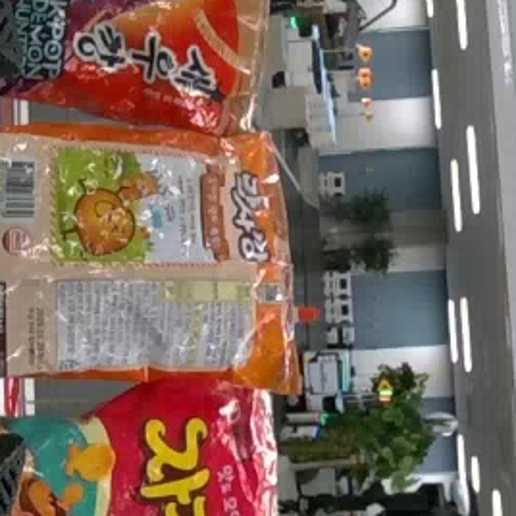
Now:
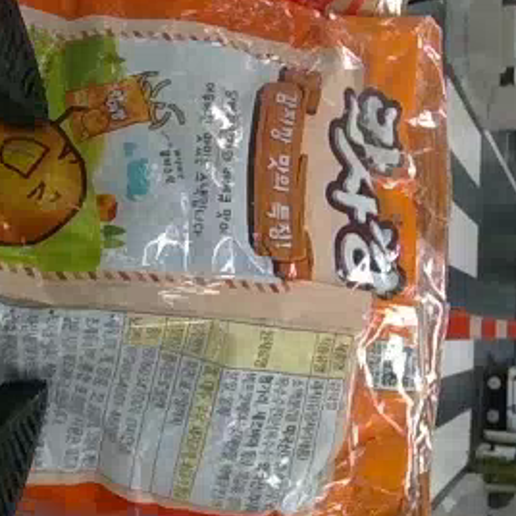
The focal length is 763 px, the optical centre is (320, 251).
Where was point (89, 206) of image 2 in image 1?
[138, 233]
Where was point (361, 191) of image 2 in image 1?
[246, 218]
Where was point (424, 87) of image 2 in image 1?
[267, 164]
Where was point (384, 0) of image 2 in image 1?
[241, 124]
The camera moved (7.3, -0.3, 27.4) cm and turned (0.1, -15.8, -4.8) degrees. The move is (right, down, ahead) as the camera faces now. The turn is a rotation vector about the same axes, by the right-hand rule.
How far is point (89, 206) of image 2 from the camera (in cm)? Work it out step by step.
In image 1: (138, 233)
Lens distortion: small
Without the rotation = (138, 233) rotated by (-0.1, 15.8, 4.8) degrees = (354, 229)
Shift in x = 354 - 89 = 265 px
Pixels from centre = 354 - 320 = 34 px
Depth = (focal length · move right - pixels from centre · move ahead) / shift = (763 · 7.3 - 34 · 27.4) / 265 = (5569.9 - 931.6) / 265 = 4638.3 / 265 = 17.5 cm
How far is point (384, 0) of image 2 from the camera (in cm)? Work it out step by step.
In image 1: (241, 124)
Lens distortion: small
Without the rotation = (241, 124) rotated by (-0.1, 15.8, 4.8) degrees = (464, 127)
Shift in y = 127 - 0 = 127 px
Pixels from centre = 127 - 251 = -124 px
Depth = (focal length · move down - pixels from centre · move ahead) / shift = (763 · (-0.3) - (-124) · 27.4) / 127 = (-228.9 - (-3397.6)) / 127 = 3168.7 / 127 = 25.0 cm
